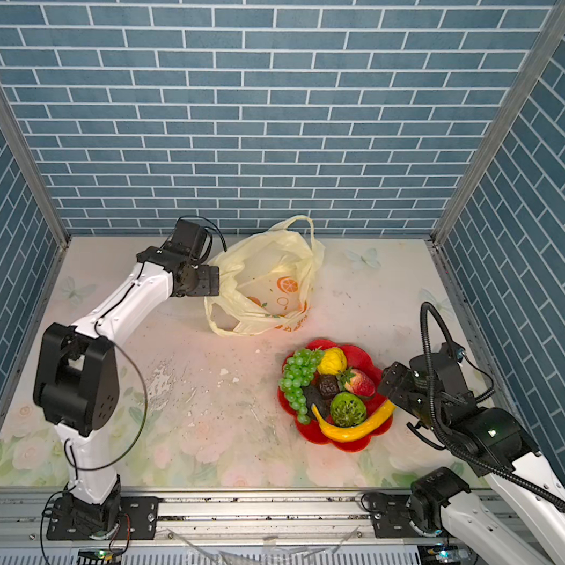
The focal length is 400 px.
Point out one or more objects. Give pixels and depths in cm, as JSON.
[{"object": "green fake lime", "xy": [348, 409], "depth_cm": 82.1}]
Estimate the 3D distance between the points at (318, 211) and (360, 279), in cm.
24.1
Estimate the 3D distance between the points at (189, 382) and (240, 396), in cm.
12.5
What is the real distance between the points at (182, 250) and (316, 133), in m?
0.509
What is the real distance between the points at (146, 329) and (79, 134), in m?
0.524
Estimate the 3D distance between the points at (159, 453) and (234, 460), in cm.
15.8
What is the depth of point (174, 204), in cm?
118.1
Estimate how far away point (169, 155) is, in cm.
105.2
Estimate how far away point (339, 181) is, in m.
1.115
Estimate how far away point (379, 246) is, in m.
1.237
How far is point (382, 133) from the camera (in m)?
0.995
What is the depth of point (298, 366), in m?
0.864
